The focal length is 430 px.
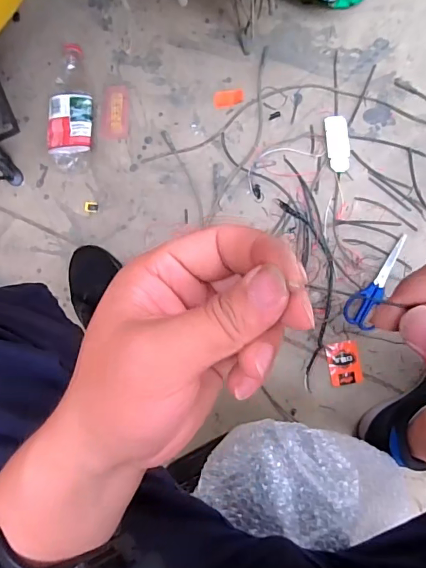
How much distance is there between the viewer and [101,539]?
0.680ft

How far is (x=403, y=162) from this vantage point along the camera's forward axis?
71.0cm

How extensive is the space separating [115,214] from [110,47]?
0.946 ft

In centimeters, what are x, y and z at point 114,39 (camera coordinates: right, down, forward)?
(-17.0, -42.4, 74.6)

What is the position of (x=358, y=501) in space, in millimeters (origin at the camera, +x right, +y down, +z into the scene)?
(165, 246, 487)

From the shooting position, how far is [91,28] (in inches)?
29.50

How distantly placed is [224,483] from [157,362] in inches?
15.68

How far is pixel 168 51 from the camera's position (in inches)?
29.07

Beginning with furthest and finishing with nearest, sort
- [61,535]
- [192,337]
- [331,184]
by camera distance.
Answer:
[331,184], [61,535], [192,337]

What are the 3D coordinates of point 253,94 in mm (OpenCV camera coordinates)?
(68, -320, 727)

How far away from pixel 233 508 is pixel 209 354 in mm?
404

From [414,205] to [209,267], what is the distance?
64.1 cm

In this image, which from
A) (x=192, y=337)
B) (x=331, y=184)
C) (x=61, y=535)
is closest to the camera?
(x=192, y=337)

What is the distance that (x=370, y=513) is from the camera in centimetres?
49.2

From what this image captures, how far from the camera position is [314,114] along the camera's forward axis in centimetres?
72.2

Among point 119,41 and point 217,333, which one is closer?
point 217,333

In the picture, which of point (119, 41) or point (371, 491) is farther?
point (119, 41)

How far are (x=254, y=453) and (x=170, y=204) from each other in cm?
42.8

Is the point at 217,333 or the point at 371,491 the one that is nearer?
the point at 217,333

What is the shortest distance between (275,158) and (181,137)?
16.4 centimetres

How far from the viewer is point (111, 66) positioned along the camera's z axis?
29.32 inches

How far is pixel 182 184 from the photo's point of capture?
2.418 feet

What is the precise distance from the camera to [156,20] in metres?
0.739
